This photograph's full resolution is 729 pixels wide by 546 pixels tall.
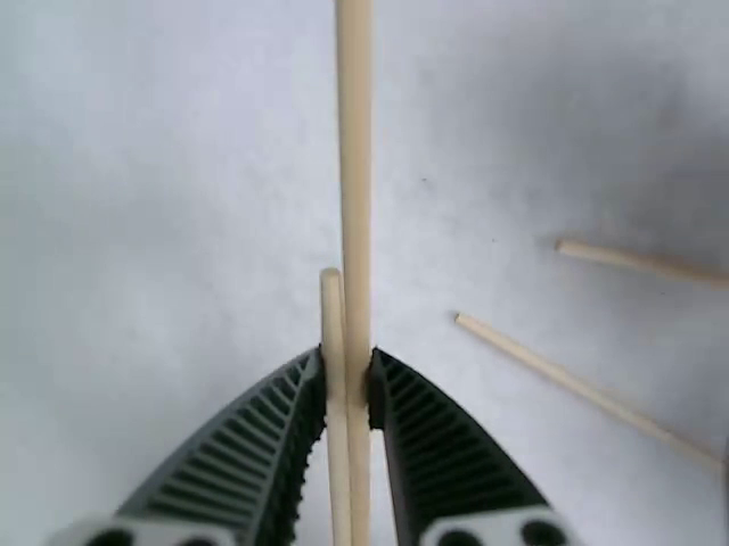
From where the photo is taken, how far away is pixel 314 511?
25.0cm

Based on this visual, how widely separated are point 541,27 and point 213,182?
5.04 inches

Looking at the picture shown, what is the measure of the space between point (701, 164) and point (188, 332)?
8.24 inches

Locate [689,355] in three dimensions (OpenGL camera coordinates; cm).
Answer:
(13.2, -3.3, -21.0)

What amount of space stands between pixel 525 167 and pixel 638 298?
0.070 meters

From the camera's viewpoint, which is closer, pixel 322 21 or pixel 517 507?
pixel 517 507

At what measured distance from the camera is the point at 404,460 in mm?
94

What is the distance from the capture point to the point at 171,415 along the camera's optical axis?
0.778ft

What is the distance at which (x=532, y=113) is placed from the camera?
0.593 ft

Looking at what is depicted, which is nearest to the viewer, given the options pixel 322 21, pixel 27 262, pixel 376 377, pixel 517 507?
pixel 517 507

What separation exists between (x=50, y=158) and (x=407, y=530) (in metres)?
0.192

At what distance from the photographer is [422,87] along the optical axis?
0.180m

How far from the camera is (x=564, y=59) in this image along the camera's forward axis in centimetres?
17.4

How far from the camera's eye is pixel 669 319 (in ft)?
0.672

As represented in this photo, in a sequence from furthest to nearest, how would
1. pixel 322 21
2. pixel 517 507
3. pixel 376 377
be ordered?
pixel 322 21 → pixel 376 377 → pixel 517 507

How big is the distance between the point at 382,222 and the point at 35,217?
0.139 meters

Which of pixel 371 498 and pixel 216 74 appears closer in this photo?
pixel 216 74

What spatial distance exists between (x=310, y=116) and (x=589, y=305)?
0.428 feet

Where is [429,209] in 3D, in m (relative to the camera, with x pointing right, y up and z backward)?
(0.024, 0.025, -0.196)

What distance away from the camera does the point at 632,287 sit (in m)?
0.201

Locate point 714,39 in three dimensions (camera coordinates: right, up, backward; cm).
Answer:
(11.5, 7.7, -16.8)

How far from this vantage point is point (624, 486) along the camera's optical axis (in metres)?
0.232
